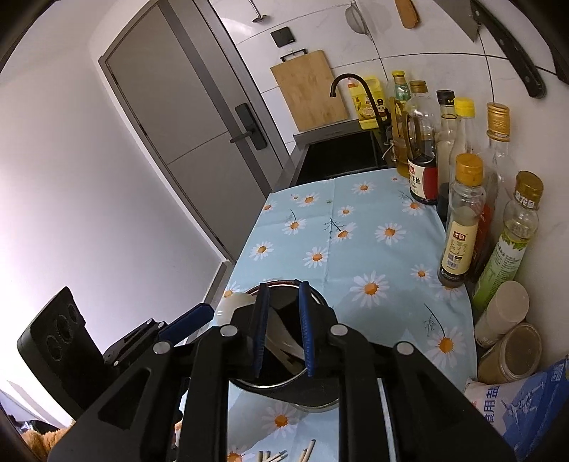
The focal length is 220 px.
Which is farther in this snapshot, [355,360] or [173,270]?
[173,270]

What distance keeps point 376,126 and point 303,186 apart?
49.6cm

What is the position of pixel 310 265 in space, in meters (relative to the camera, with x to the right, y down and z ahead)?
(0.056, 0.058, 0.420)

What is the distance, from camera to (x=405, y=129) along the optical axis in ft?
1.09

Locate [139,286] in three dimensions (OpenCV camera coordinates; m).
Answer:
(-0.943, 0.339, 1.192)

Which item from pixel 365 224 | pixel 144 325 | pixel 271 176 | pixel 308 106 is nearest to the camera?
pixel 144 325

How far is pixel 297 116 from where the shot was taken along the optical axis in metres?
0.94

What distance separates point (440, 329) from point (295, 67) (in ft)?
3.45

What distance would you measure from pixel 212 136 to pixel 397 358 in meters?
1.33

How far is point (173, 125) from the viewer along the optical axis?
1126mm

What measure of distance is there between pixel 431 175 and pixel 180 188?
1570mm

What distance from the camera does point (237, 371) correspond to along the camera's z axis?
0.223 ft

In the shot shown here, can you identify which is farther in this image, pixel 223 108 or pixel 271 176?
pixel 271 176

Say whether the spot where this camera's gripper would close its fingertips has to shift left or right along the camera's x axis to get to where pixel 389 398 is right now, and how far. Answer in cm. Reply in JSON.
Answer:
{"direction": "right", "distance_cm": 3.7}

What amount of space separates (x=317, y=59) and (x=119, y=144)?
133.4 cm

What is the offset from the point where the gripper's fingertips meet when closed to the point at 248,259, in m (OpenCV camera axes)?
(-0.080, 0.020, 0.382)

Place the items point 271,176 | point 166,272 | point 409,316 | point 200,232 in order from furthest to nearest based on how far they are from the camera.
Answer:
1. point 200,232
2. point 166,272
3. point 271,176
4. point 409,316

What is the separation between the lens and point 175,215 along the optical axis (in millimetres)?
1543

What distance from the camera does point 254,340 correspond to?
78 mm

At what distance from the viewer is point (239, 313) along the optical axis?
0.10 m

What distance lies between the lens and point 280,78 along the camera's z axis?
0.82 metres

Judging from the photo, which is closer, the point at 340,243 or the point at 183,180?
the point at 340,243

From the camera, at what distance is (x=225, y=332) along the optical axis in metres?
0.08

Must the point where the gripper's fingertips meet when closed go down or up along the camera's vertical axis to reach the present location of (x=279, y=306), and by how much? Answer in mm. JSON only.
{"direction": "down", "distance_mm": 34}

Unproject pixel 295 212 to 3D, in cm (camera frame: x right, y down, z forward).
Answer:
(3.5, -6.1, 57.7)

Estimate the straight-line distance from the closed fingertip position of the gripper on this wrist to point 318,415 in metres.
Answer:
0.22

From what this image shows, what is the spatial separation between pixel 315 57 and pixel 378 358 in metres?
1.05
